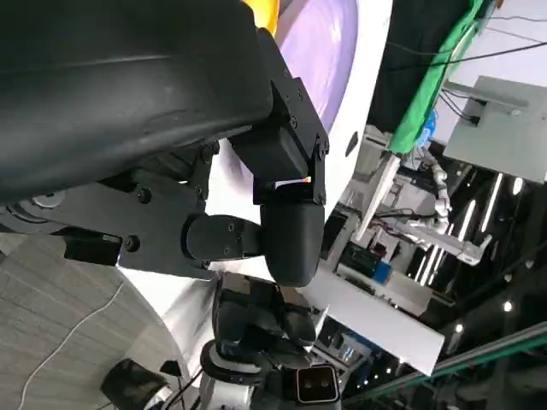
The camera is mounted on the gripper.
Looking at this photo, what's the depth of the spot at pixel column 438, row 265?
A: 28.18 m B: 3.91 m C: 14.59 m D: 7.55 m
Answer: B
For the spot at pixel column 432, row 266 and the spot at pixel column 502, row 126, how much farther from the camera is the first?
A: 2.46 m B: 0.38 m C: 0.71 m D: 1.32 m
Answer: A
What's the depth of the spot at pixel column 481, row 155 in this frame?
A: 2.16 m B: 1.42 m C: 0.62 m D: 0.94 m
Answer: B
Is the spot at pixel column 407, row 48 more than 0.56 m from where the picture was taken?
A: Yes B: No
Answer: A
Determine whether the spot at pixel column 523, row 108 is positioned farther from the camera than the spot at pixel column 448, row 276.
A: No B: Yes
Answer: A
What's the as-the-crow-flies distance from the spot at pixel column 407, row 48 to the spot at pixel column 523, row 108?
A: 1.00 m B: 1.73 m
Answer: A
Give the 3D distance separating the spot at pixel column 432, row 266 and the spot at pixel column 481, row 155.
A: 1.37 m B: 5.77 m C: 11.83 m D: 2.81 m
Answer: D
